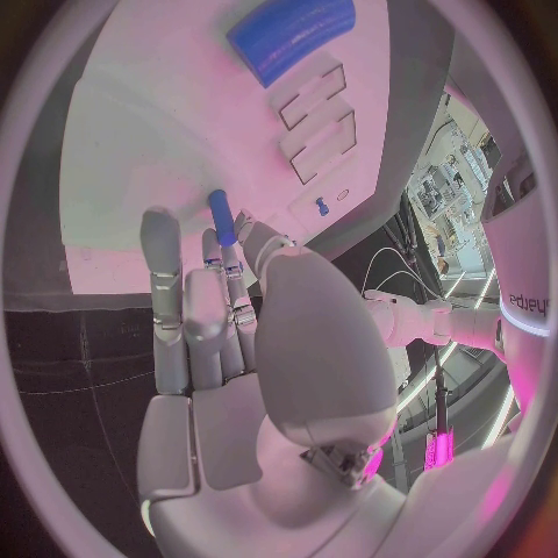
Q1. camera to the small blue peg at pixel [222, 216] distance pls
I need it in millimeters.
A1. 118

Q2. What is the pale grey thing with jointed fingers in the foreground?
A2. It is a robotic hand.

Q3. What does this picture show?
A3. A grey robotic hand holds a small blue cylinder at its fingertips over a pale work surface with other blue items and thin rectangular outlines on it.

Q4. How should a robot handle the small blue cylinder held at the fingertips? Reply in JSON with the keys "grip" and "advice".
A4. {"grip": "fingertip pinch", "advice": "Hold it gently but firmly by its sides, keep it from tilting, and move it slowly so it does not slip."}

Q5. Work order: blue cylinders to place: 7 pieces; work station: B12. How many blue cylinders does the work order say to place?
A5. The work order says to place 7 pieces.

